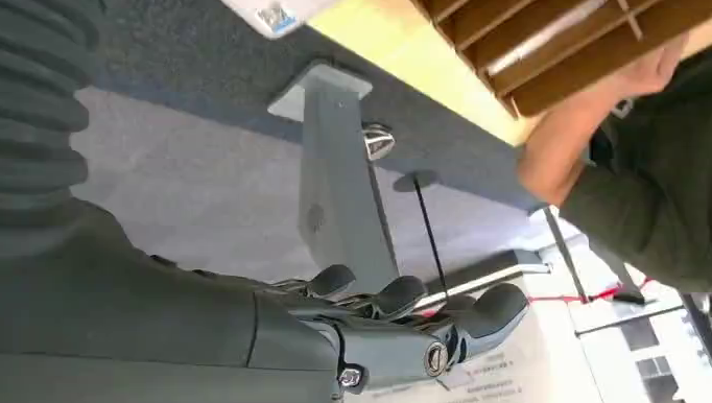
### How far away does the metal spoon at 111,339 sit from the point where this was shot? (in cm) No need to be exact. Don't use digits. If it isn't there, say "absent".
absent

### From where this photo was taken, how far away is the spot at 561,281? (in cm) No need to be exact. Don't use digits.
five hundred eighteen centimetres

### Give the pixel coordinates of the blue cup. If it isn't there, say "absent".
absent

### organizer visible? Yes or no?
yes

